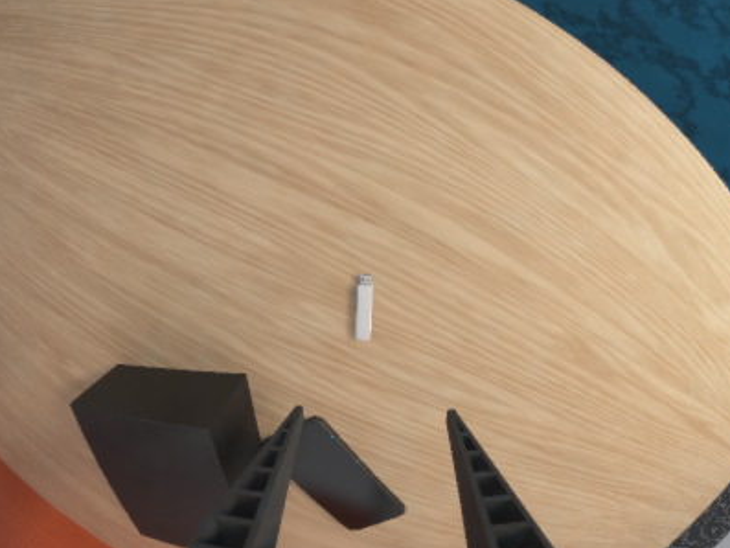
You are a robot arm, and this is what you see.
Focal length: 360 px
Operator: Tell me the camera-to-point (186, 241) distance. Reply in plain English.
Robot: I'd estimate 25.6 cm.
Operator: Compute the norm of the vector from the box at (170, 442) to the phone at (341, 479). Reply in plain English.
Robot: I get 16.1 cm.
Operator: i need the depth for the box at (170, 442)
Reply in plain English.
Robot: Somewhere near 21.3 cm.
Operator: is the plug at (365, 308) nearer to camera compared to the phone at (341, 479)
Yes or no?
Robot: yes
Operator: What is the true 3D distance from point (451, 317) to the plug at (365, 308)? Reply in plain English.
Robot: Looks like 6.4 cm.
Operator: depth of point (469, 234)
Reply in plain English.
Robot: 24.2 cm from the camera.
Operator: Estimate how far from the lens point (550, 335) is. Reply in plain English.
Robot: Around 25.6 cm.
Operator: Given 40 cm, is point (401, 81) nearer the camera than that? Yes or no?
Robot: yes
